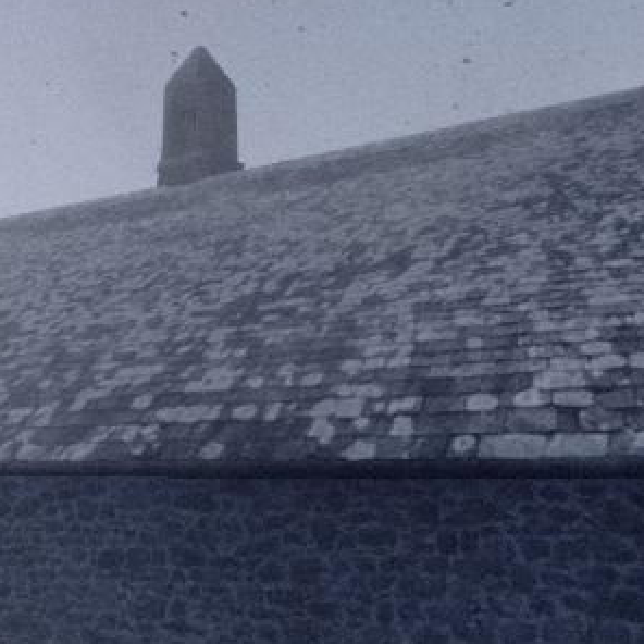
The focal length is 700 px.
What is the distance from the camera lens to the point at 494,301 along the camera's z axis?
931cm

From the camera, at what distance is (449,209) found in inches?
471

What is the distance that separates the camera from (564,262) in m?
9.39

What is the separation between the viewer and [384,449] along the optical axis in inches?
316

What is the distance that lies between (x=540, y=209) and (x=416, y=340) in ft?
10.9

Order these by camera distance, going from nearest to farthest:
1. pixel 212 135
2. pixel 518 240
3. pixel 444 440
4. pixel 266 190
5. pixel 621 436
pixel 621 436
pixel 444 440
pixel 518 240
pixel 266 190
pixel 212 135

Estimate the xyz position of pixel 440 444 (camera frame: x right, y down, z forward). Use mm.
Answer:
(1287, 1234, 7772)

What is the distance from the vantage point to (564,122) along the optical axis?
13.2 m

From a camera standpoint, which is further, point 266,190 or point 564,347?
point 266,190

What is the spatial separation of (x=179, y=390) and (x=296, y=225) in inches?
187

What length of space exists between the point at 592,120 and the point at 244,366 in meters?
8.18

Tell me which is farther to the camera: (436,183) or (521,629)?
(436,183)

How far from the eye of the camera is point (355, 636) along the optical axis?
816cm

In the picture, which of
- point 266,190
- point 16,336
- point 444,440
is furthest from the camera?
point 266,190

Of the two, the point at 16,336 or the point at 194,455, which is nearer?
the point at 194,455

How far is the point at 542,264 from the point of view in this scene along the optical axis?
954cm

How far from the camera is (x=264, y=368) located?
397 inches

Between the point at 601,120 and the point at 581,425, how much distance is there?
7798mm

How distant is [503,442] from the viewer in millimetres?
7466

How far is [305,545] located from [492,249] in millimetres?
4838

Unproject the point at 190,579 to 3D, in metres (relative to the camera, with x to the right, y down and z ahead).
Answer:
(-1.53, 2.94, 9.20)

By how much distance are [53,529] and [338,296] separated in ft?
16.3

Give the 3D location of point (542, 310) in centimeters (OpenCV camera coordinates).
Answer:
(281, -20, 882)
